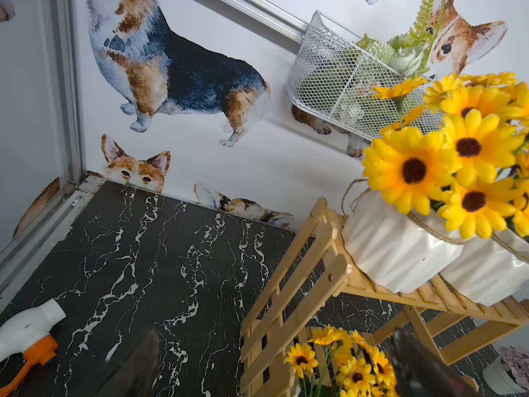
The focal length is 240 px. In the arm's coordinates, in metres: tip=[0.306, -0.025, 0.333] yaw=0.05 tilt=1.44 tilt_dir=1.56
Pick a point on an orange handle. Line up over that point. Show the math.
Orange handle: pixel (11, 385)
Spot straight below the gripper: below the image
Offset right in the image ≈ -0.184 m
Offset up in the image ≈ 0.059 m
Image right, in the arm's axes = (cos(yaw), sin(yaw)) = (cos(0.05), sin(0.05)) = (0.999, 0.050)
Image up, in the arm's axes = (-sin(yaw), cos(yaw)) = (-0.050, 0.999)
Move = offset right × image right + offset up × image up = -0.184 × (0.999, 0.050) + 0.059 × (-0.050, 0.999) = (-0.187, 0.050) m
New position = tip + move = (0.306, -0.025) + (-0.187, 0.050) = (0.119, 0.025) m
Length of the move = √((-0.187)² + 0.050²) = 0.194 m
Lined up before moving (within 0.02 m)? 0.194 ≥ 0.02, so no
